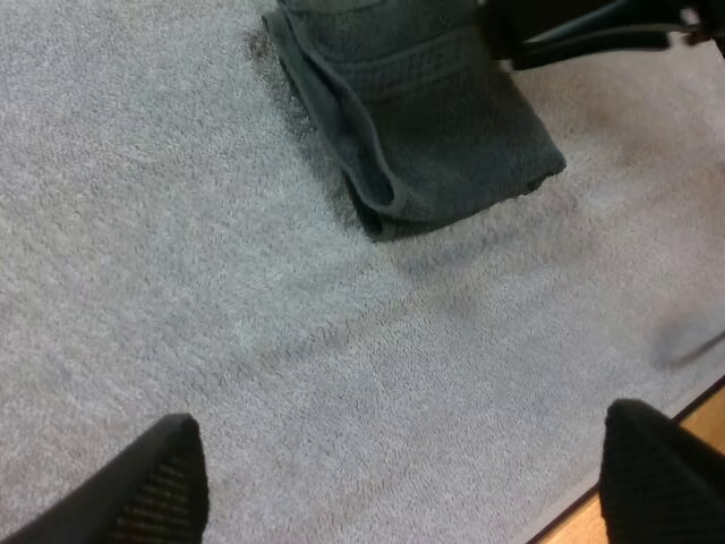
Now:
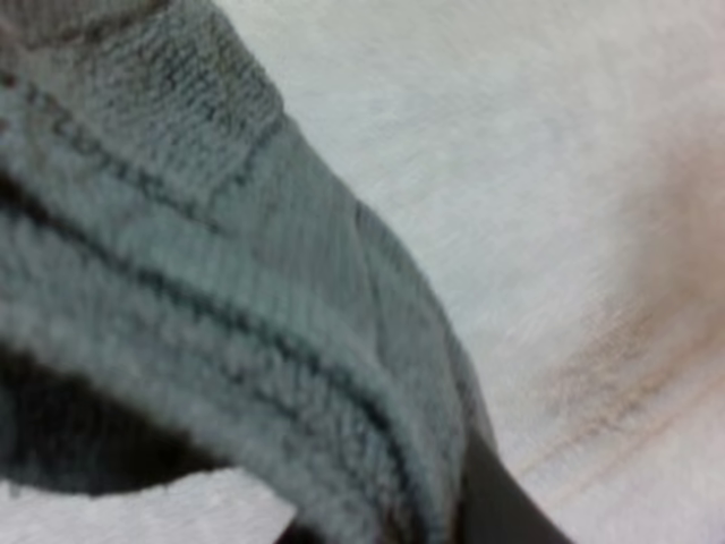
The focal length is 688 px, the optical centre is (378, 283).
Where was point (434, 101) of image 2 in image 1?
out of view
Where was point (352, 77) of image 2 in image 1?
out of view
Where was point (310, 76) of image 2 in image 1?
out of view
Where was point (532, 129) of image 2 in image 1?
out of view
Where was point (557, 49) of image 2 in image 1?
out of view
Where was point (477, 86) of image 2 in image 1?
out of view
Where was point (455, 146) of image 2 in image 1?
out of view
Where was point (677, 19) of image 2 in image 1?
out of view
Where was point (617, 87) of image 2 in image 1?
out of view
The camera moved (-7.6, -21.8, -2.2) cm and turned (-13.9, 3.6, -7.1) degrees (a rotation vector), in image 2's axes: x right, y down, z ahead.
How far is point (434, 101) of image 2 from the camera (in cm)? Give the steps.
In image 1: out of view, so can't triangulate
Depth by eye ≈ 38.2 cm
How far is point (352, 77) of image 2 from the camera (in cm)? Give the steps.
In image 1: out of view, so can't triangulate
Depth by eye ≈ 35.6 cm
